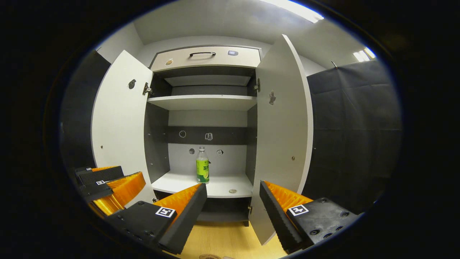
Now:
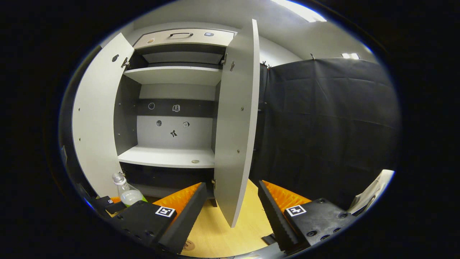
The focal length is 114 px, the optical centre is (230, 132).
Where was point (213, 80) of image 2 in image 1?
[245, 105]
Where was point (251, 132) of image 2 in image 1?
[302, 184]
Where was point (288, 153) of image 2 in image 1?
[321, 171]
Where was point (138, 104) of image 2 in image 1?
[168, 131]
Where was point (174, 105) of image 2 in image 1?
[206, 134]
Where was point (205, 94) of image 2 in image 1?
[237, 120]
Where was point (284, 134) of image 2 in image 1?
[317, 152]
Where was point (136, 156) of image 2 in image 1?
[170, 184]
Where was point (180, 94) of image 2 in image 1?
[212, 121]
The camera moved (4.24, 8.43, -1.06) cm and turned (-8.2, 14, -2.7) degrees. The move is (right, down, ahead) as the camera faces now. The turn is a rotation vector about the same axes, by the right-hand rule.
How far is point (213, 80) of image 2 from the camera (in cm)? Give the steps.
Same point in image 1: (245, 105)
Lens distortion: too large to triangulate
Estimated depth ≈ 53.4 cm
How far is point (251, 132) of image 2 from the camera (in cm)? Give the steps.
Same point in image 1: (302, 184)
Lens distortion: too large to triangulate
Estimated depth ≈ 20.9 cm
